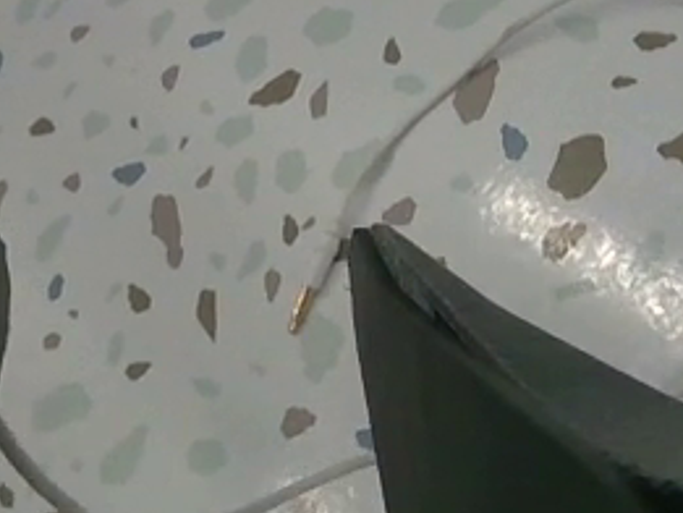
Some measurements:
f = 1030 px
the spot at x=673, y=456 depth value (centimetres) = 7.3
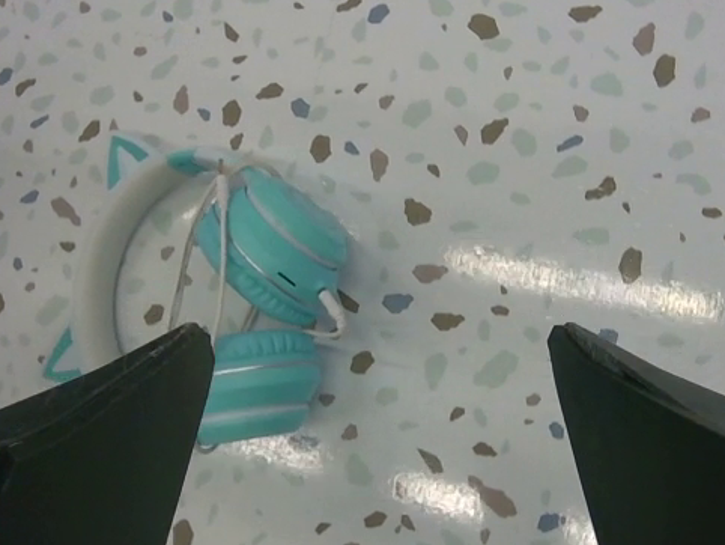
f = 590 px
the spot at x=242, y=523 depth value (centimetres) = 36.4
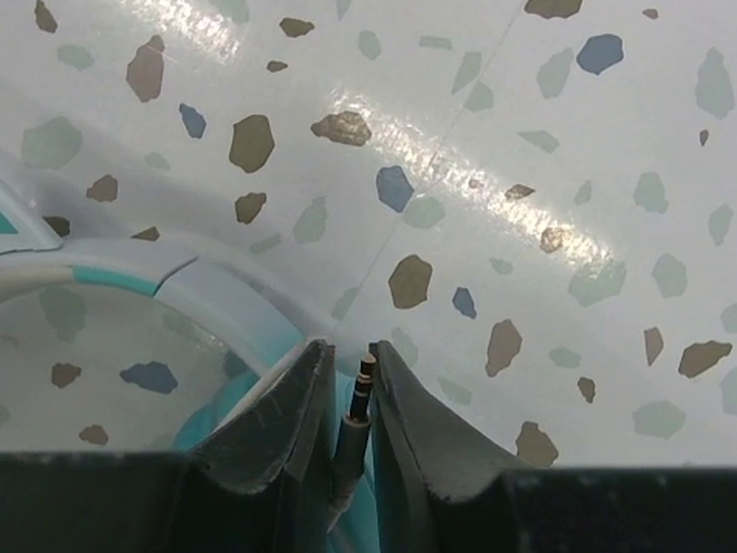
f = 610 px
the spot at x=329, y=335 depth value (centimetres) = 21.4
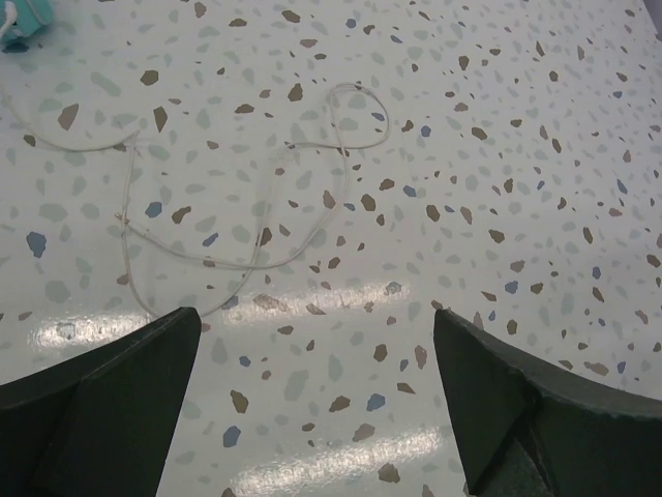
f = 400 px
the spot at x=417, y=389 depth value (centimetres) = 35.9
